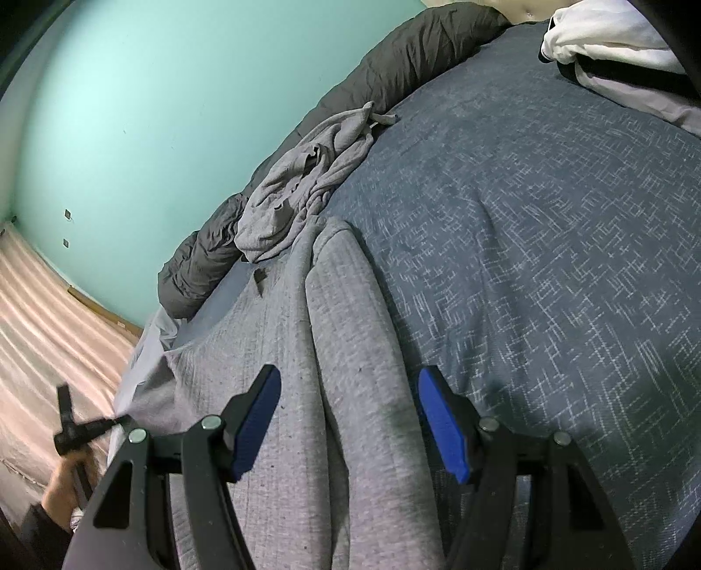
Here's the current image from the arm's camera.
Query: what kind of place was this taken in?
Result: it looks like a bedroom, with the camera close above a bed.
Query: Guess how far the crumpled grey garment located at [306, 184] is from the lens. I need it in metres. Answer in JSON.
Result: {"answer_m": 0.583}
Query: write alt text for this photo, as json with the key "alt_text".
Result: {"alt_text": "A tilted view past two blue-tipped gripper fingers of grey clothing laid on a dark blue patterned bedcover, with a pale green wall behind."}
Query: Distance of the blue patterned bedcover located at [547, 272] from the lens in metres? Answer in JSON.
Result: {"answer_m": 0.143}
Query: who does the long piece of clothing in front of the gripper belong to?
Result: there's no way to tell from the photo who owns it.
Query: Is the separation between the point at [299, 227] and the camera under 0.7 m? Answer in JSON.
Result: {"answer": true}
Query: What distance is there between the blue patterned bedcover located at [547, 272] and the crumpled grey garment located at [306, 184] in metres? Answer in JSON.
Result: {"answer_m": 0.559}
